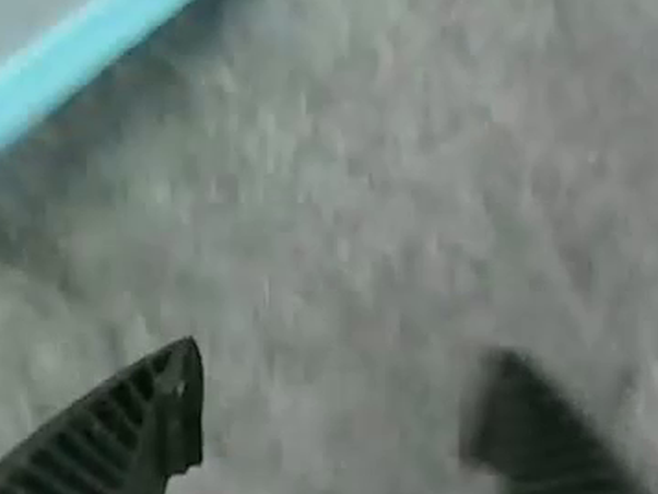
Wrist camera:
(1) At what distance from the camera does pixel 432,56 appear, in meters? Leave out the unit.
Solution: 0.218
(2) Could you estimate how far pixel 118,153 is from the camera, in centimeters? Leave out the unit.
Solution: 19.6
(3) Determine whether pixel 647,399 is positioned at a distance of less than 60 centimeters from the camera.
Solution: yes
